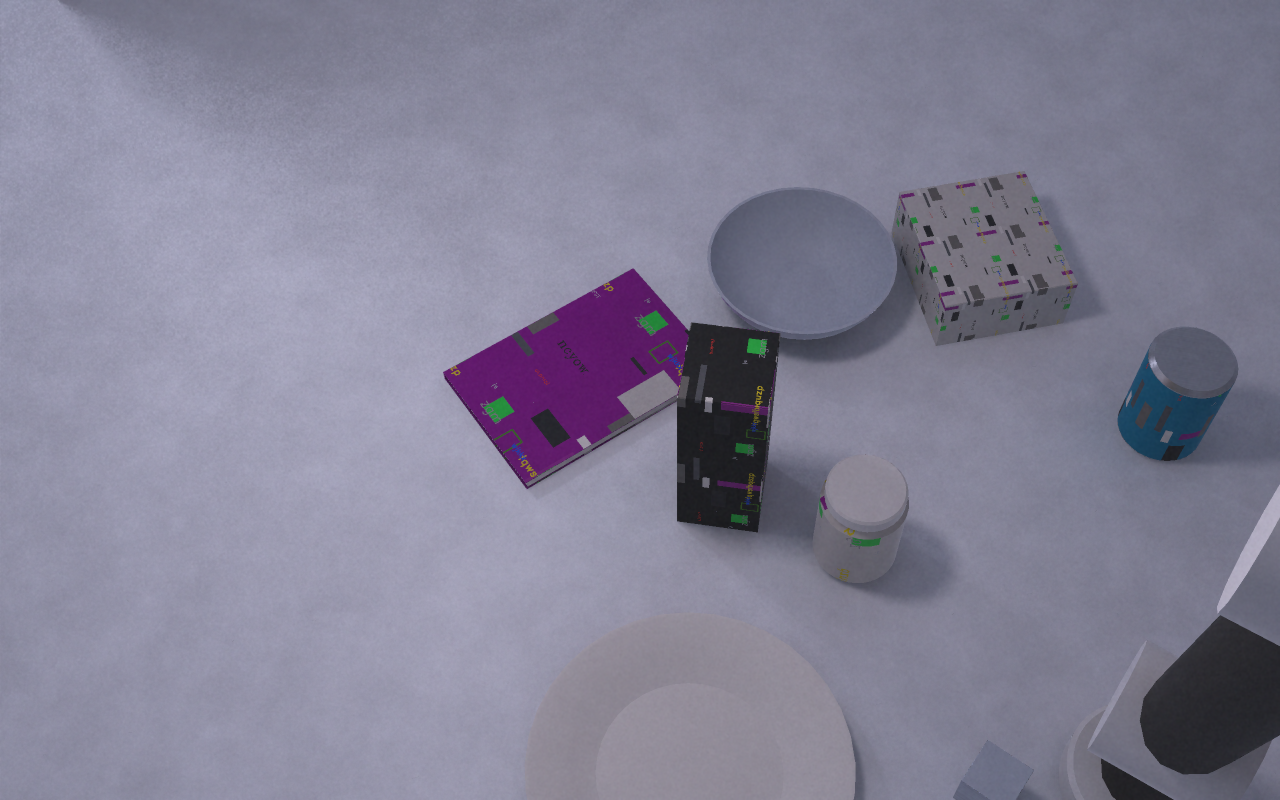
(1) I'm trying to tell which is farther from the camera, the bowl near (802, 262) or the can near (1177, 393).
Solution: bowl
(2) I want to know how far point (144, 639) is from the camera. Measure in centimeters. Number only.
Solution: 119.4
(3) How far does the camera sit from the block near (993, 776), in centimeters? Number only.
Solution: 107.2
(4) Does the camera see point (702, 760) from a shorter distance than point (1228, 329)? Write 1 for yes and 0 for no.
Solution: 1
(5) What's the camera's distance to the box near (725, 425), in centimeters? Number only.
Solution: 110.3
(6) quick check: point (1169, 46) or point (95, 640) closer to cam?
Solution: point (95, 640)
